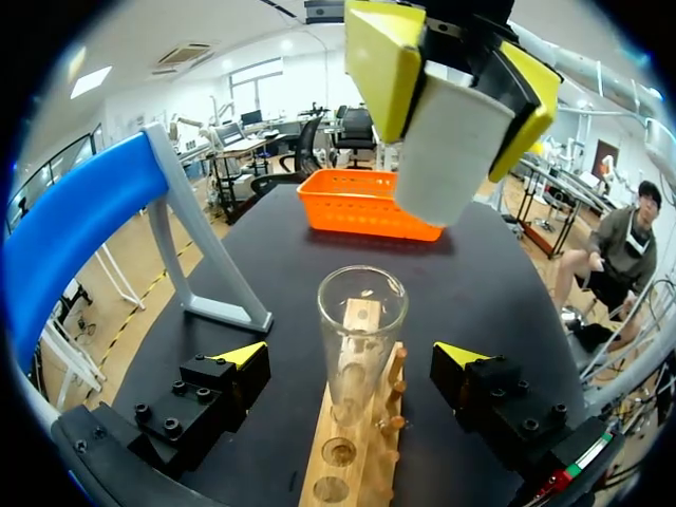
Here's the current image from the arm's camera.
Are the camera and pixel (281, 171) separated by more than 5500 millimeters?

no

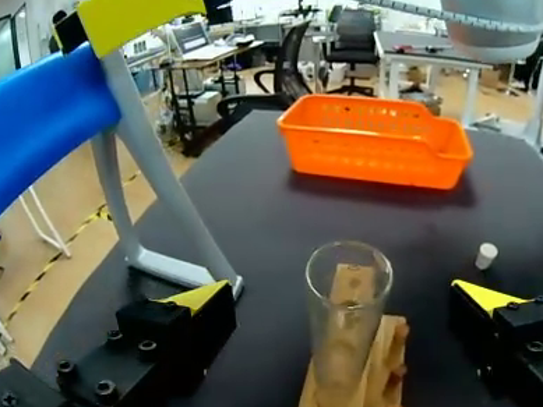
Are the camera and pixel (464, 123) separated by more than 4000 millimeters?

no

